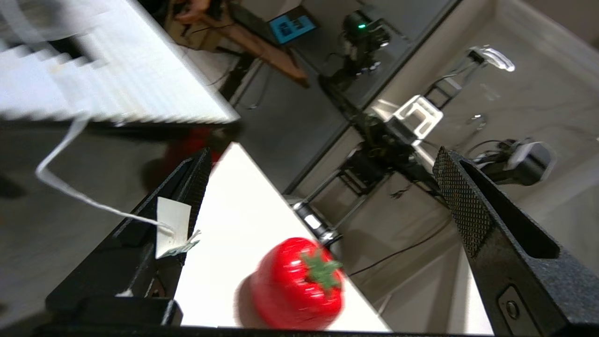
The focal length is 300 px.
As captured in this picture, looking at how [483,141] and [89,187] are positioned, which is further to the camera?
[483,141]

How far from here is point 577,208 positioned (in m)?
1.069

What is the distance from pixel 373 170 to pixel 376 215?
31.8 cm

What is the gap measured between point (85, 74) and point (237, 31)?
1066 millimetres

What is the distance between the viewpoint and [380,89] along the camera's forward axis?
136.0 centimetres

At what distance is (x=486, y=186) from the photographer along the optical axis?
0.091m

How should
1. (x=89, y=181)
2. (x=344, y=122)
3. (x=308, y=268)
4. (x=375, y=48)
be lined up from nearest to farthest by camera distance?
(x=89, y=181)
(x=308, y=268)
(x=375, y=48)
(x=344, y=122)

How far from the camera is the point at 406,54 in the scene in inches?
51.01

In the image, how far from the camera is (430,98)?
1.156 m

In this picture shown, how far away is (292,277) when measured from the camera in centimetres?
22.4

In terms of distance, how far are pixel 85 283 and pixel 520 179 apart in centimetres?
98.9

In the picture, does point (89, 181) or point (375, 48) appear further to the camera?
point (375, 48)

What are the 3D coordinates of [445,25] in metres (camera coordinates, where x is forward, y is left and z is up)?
(1.274, -0.611, 0.609)

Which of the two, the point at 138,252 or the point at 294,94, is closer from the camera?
the point at 138,252

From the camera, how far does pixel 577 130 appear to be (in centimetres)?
141.3

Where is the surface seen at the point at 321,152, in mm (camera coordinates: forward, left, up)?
(1453, -94, 77)

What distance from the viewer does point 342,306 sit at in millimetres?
237

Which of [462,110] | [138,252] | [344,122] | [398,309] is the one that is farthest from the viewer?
[462,110]

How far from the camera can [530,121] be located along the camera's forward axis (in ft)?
4.914

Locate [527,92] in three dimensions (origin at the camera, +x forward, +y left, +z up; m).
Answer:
(1.495, -1.131, 0.379)

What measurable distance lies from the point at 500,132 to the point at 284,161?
113.5cm

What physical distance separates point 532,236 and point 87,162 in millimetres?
130

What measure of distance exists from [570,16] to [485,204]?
66.50 inches
